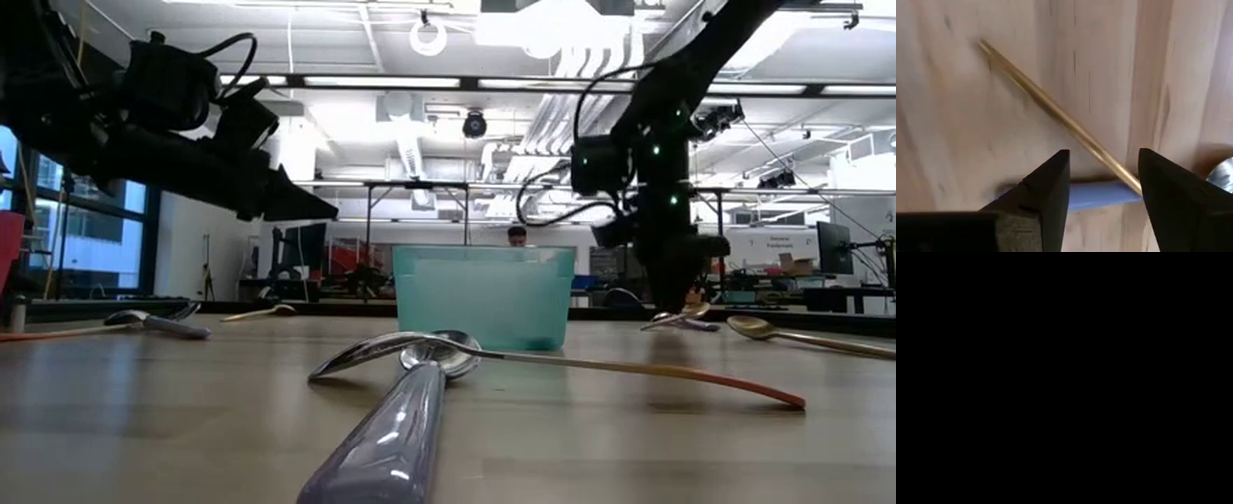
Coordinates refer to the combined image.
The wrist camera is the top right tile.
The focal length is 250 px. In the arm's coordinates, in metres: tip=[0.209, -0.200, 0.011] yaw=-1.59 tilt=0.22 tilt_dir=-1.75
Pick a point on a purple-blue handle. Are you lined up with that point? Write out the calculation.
Purple-blue handle: pixel (1093, 195)
Going straight down, the gripper lands at: (1091, 133)
Gap right in the image ≈ 0.002 m
Gap up in the image ≈ -0.040 m
Image right, in the arm's axes = (cos(yaw), sin(yaw)) = (cos(-1.59), sin(-1.59)) = (-0.019, -1.000)
Image up, in the arm's axes = (-sin(yaw), cos(yaw)) = (1.000, -0.019)
Move = gap right * image right + gap up * image up = 0.002 * (-0.019, -1.000) + (-0.040) * (1.000, -0.019) = (-0.040, -0.001) m
New position = tip + move = (0.209, -0.200) + (-0.040, -0.001) = (0.169, -0.201) m
Length of the move = sqrt((-0.040)^2 + (-0.001)^2) = 0.040 m
Lined up (within 0.02 m)? 0.040 >= 0.02, so no
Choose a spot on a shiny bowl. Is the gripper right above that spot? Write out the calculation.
Shiny bowl: pixel (1232, 173)
Going straight down, the gripper lands at: (1091, 133)
Gap right in the image ≈ 0.101 m
Gap up in the image ≈ -0.040 m
Image right, in the arm's axes = (cos(yaw), sin(yaw)) = (cos(-1.59), sin(-1.59)) = (-0.019, -1.000)
Image up, in the arm's axes = (-sin(yaw), cos(yaw)) = (1.000, -0.019)
Move = gap right * image right + gap up * image up = 0.101 * (-0.019, -1.000) + (-0.040) * (1.000, -0.019) = (-0.042, -0.100) m
New position = tip + move = (0.209, -0.200) + (-0.042, -0.100) = (0.167, -0.300) m
Length of the move = sqrt((-0.042)^2 + (-0.100)^2) = 0.108 m
Lined up (within 0.02 m)? 0.108 >= 0.02, so no
